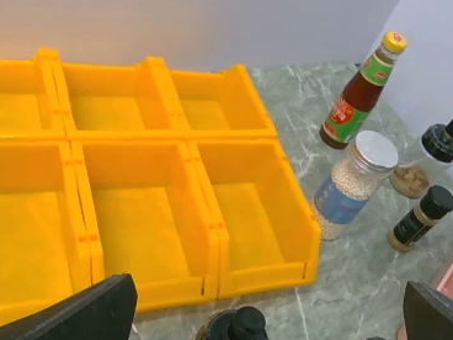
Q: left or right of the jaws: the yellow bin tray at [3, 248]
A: left
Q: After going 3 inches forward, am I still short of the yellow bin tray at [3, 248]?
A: yes
